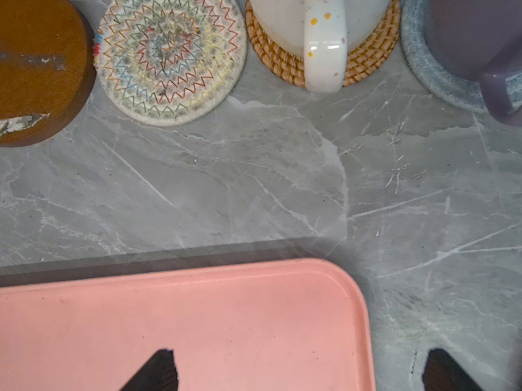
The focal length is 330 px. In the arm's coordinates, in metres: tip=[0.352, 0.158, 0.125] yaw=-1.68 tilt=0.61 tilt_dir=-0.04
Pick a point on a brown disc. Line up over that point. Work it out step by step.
Brown disc: at (8, 66)
Going straight down, the gripper lands at: (309, 293)
Offset right in the image ≈ -0.198 m
Offset up in the image ≈ 0.137 m
Image right, in the arm's axes = (cos(yaw), sin(yaw)) = (cos(-1.68), sin(-1.68)) = (-0.109, -0.994)
Image up, in the arm's axes = (-sin(yaw), cos(yaw)) = (0.994, -0.109)
Move = offset right × image right + offset up × image up = -0.198 × (-0.109, -0.994) + 0.137 × (0.994, -0.109) = (0.158, 0.182) m
Target = tip + move = (0.352, 0.158) + (0.158, 0.182) = (0.510, 0.340) m
Distance to move = √(0.158² + 0.182²) = 0.241 m
Lined up before moving (within 0.02 m)? 0.241 ≥ 0.02, so no
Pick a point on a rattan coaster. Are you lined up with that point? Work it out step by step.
Rattan coaster: at (372, 52)
Going straight down, the gripper lands at: (309, 293)
Offset right in the image ≈ 0.042 m
Offset up in the image ≈ 0.146 m
Image right, in the arm's axes = (cos(yaw), sin(yaw)) = (cos(-1.68), sin(-1.68)) = (-0.109, -0.994)
Image up, in the arm's axes = (-sin(yaw), cos(yaw)) = (0.994, -0.109)
Move = offset right × image right + offset up × image up = 0.042 × (-0.109, -0.994) + 0.146 × (0.994, -0.109) = (0.141, -0.058) m
Target = tip + move = (0.352, 0.158) + (0.141, -0.058) = (0.493, 0.100) m
Distance to move = √(0.141² + (-0.058)²) = 0.152 m
Lined up (within 0.02 m)? 0.152 ≥ 0.02, so no
